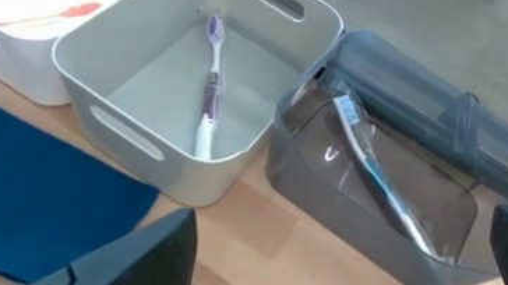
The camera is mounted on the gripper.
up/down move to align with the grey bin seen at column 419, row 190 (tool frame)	0.118 m down
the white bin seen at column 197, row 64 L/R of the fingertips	left
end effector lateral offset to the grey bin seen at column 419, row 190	0.083 m right
